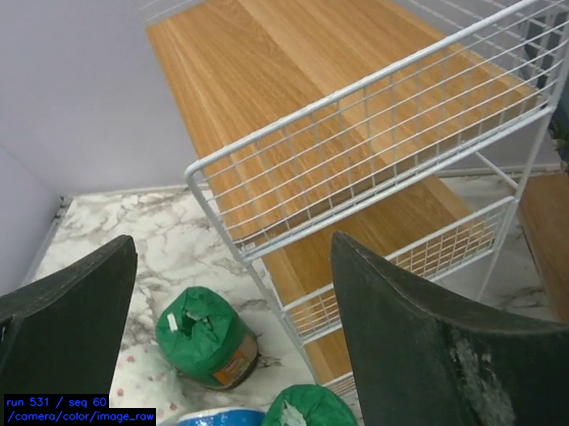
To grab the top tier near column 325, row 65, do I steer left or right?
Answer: right
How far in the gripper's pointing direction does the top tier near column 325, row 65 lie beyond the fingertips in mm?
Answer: 175 millimeters
